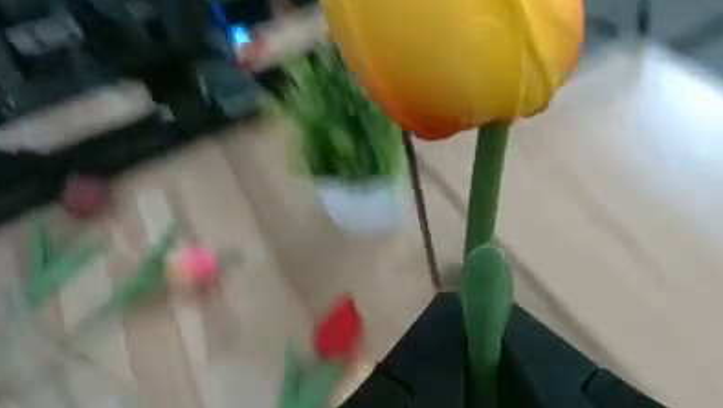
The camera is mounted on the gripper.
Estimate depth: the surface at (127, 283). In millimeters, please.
Somewhere near 548 mm.

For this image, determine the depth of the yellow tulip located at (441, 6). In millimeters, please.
Roughly 82 mm from the viewpoint.

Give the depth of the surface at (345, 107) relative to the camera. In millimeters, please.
447 mm from the camera.

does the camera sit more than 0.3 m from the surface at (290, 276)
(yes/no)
Yes

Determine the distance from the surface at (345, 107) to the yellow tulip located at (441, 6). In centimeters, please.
Close to 37 cm.

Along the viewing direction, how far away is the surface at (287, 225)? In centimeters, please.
The depth is 56 cm.

